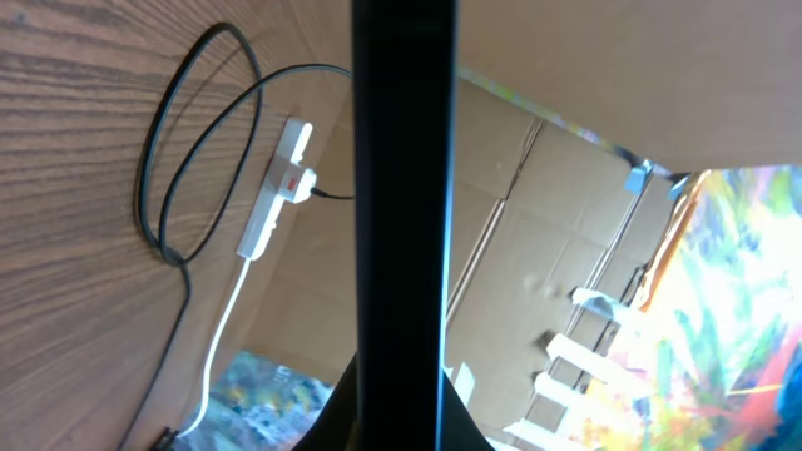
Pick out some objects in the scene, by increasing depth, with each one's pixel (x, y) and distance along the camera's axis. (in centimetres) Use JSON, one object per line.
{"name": "white power plug", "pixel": [285, 179], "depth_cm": 53.6}
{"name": "cardboard box", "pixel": [687, 85], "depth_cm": 56.5}
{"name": "cardboard box", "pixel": [569, 201], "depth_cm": 99.7}
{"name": "cardboard box", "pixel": [306, 318], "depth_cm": 101.3}
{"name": "cardboard box", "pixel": [640, 238], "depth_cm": 101.9}
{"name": "colorful painting", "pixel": [260, 404], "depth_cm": 104.5}
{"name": "colorful painting", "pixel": [722, 360], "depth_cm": 107.9}

